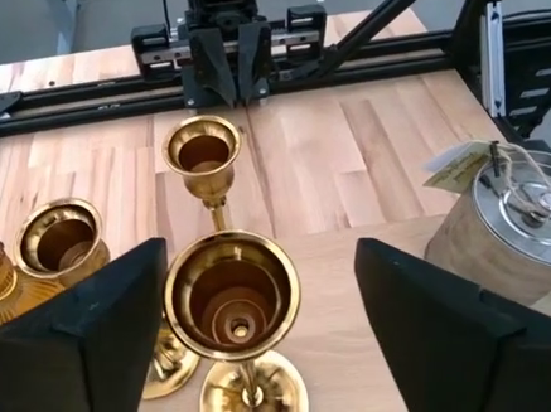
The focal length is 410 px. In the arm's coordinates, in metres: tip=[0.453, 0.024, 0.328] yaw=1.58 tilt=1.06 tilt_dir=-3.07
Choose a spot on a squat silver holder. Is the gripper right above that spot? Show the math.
Squat silver holder: pixel (527, 231)
Going straight down, the gripper lands: below the picture
Error right in the picture ≈ 0.140 m
Error up in the picture ≈ 0.067 m
Picture right, in the arm's axes = (cos(yaw), sin(yaw)) = (cos(1.58), sin(1.58)) = (-0.009, 1.000)
Picture up, in the arm's axes = (-sin(yaw), cos(yaw)) = (-1.000, -0.009)
Move = error right × picture right + error up × picture up = 0.140 × (-0.009, 1.000) + 0.067 × (-1.000, -0.009) = (-0.068, 0.139) m
Target = tip + move = (0.453, 0.024) + (-0.068, 0.139) = (0.385, 0.163) m
Distance to move = √((-0.068)² + 0.139²) = 0.155 m
Lined up (within 0.02 m)? 0.155 ≥ 0.02, so no
